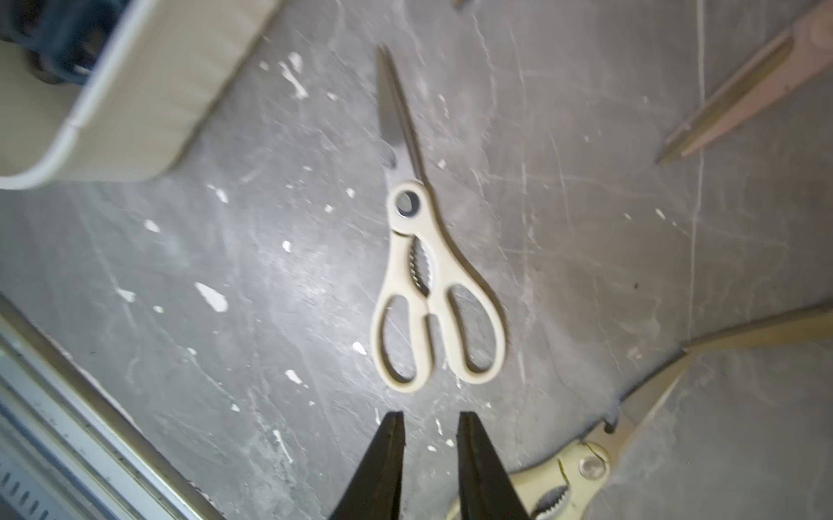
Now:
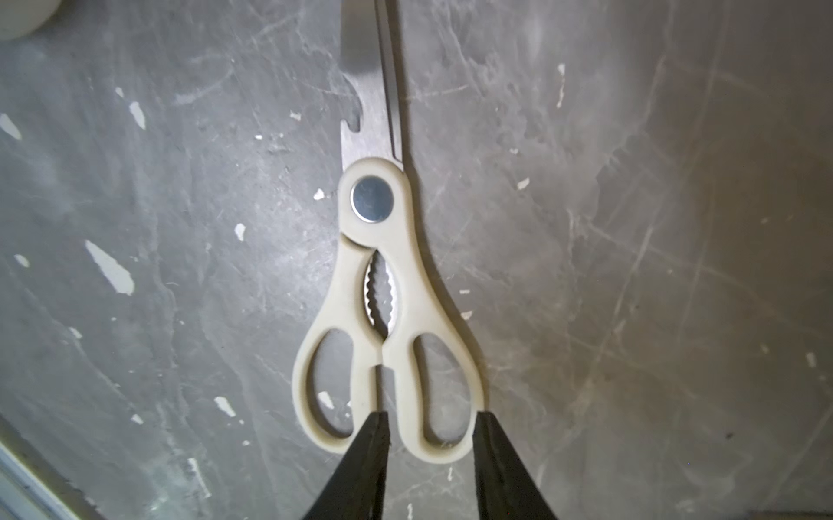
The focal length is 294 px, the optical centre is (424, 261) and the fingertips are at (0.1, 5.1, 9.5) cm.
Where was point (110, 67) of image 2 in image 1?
[205, 174]
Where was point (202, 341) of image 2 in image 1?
[272, 329]
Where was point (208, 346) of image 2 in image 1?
[276, 332]
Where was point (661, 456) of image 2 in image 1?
[598, 317]
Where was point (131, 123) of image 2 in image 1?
[218, 201]
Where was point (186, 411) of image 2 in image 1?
[267, 389]
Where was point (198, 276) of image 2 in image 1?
[265, 284]
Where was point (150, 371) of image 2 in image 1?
[241, 364]
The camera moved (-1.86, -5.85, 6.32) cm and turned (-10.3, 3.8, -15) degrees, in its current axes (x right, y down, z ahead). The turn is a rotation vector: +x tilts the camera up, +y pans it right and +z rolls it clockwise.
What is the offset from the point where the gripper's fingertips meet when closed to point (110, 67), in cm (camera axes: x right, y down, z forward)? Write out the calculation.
Same point in image 1: (205, 174)
Lens distortion: small
Corrected for the turn = (205, 174) rotated by (10.3, -3.8, 15) degrees = (193, 39)
Disparity in x = 193 - 110 = 83 px
Pixels from centre = 193 - 424 = -231 px
Depth = (focal length * move right - pixels from centre * move ahead) / disparity = (294 * (-1.86) - (-231) * 6.32) / 83 = (-546.84 - (-1459.92)) / 83 = 913.08 / 83 = 11.0 cm
Right of the camera ~ -11.8 cm
Down from the camera ~ -6.8 cm
Offset = (right, down, depth) - fingertips = (-11.8, -6.8, 11.0) - (0.1, 5.1, 9.5) = (-11.9, -11.9, 1.5) cm
Between the fingers? no
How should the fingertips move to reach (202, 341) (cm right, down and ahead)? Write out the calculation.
Same point in image 1: (272, 329)
Lens distortion: small
Corrected for the turn = (272, 329) rotated by (10.3, -3.8, 15) degrees = (243, 232)
Disparity in y = 232 - 341 = -109 px
Pixels from centre = 232 - 261 = -29 px
Depth = (focal length * move down - pixels from centre * move ahead) / disparity = (294 * (-5.85) - (-29) * 6.32) / (-109) = (-1719.9 - (-183.28)) / (-109) = -1536.62 / (-109) = 14.1 cm
Right of the camera ~ -10.8 cm
Down from the camera ~ 3.6 cm
Offset = (right, down, depth) - fingertips = (-10.8, 3.6, 14.1) - (0.1, 5.1, 9.5) = (-10.9, -1.5, 4.6) cm
Between the fingers? no
